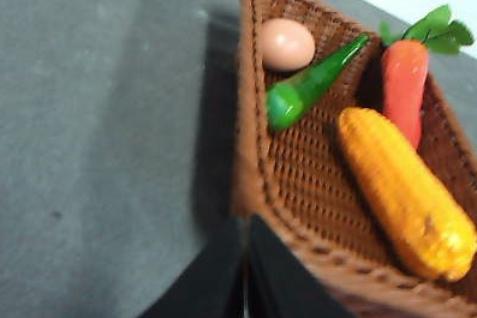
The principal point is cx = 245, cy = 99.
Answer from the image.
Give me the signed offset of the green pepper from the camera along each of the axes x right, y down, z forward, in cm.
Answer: 3.2, -0.2, 36.5
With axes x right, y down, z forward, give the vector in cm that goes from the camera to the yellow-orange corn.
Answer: 11.0, 8.0, 32.1
